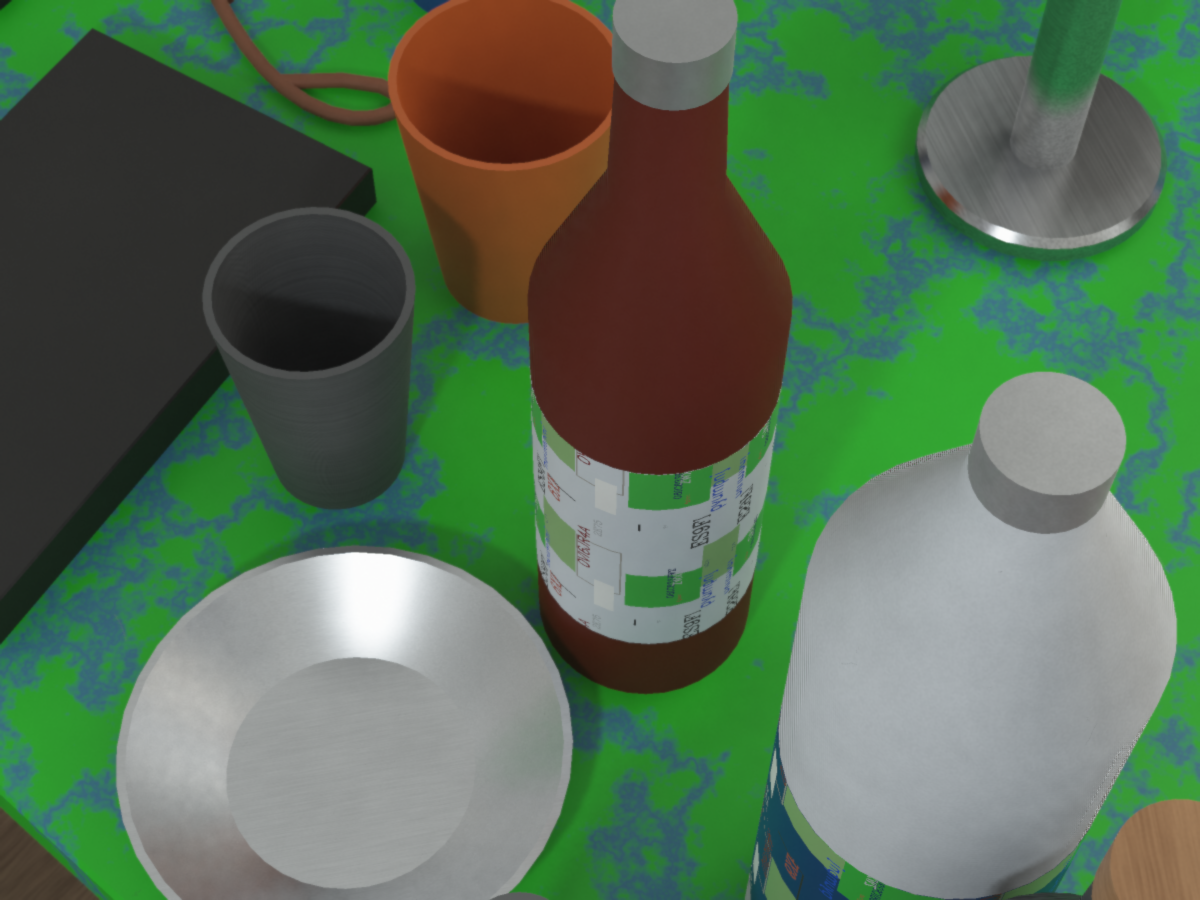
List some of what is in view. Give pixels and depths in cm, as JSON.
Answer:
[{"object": "bottle", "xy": [656, 372], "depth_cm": 58.0}]

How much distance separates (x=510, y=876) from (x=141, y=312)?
0.266m

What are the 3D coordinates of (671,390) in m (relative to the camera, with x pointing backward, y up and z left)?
(-0.583, 0.016, -0.020)

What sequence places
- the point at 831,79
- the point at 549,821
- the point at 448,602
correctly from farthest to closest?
the point at 831,79 > the point at 448,602 > the point at 549,821

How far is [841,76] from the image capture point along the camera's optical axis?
89.5cm

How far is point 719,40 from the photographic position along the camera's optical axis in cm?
50.4

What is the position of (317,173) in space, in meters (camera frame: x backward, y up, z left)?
(-0.837, 0.109, 0.112)

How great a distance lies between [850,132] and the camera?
2.885 feet

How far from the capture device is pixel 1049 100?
818mm

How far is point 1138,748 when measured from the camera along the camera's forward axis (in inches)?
28.94

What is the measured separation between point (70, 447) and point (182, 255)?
93 mm

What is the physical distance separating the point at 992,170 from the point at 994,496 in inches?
17.23

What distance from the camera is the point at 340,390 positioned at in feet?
2.300

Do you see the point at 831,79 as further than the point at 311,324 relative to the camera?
Yes

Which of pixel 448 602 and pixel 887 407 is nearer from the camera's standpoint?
pixel 448 602

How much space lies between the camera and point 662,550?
2.152 ft

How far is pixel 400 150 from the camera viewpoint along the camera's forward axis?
873 mm

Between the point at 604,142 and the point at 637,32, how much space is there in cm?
23.9
